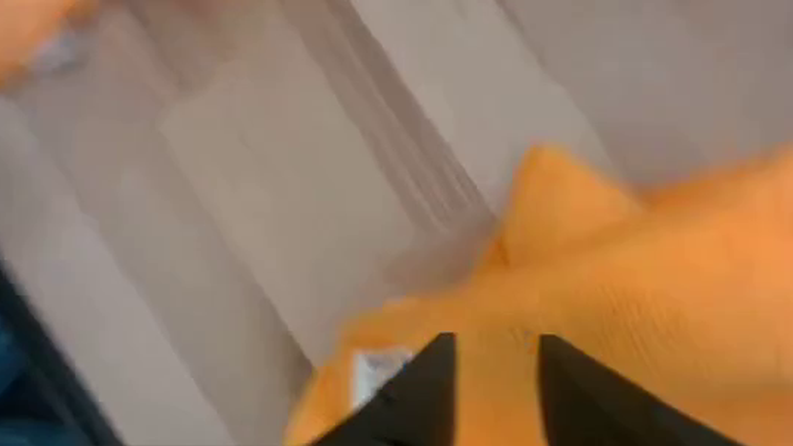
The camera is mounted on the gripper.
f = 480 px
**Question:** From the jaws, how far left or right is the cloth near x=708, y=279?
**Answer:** 4.5 cm to the right

